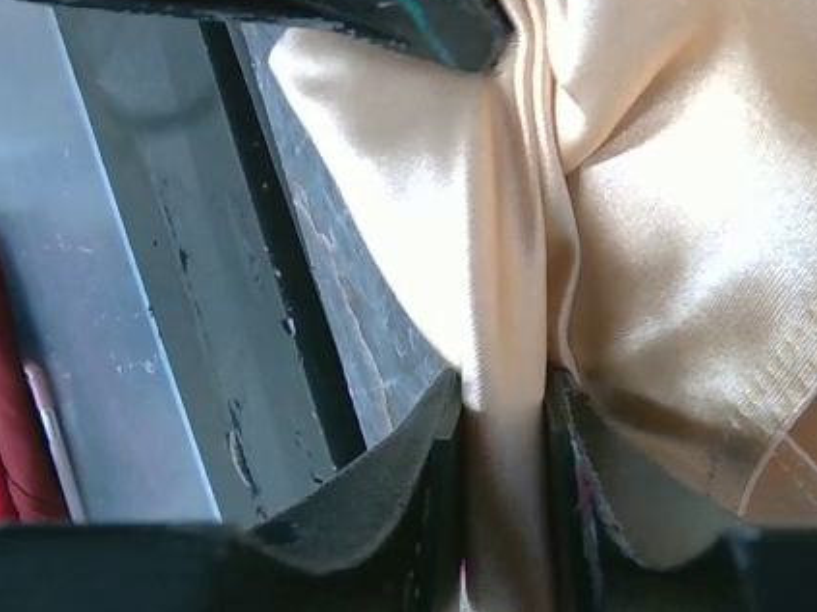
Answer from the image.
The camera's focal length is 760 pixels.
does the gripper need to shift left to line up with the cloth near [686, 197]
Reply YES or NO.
NO

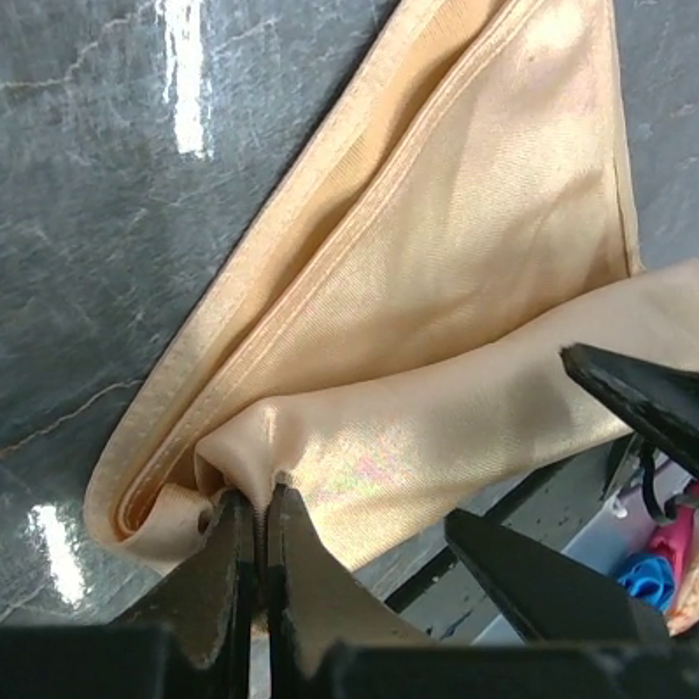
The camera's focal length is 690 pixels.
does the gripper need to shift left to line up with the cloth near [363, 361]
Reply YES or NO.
NO

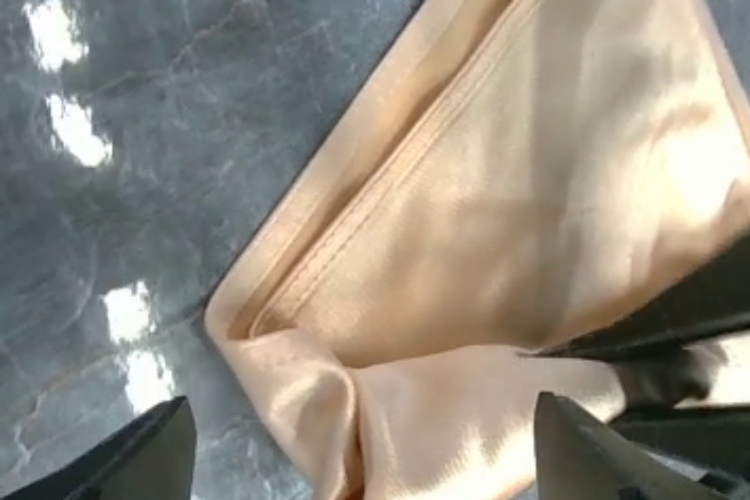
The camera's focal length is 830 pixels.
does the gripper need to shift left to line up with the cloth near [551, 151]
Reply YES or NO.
NO

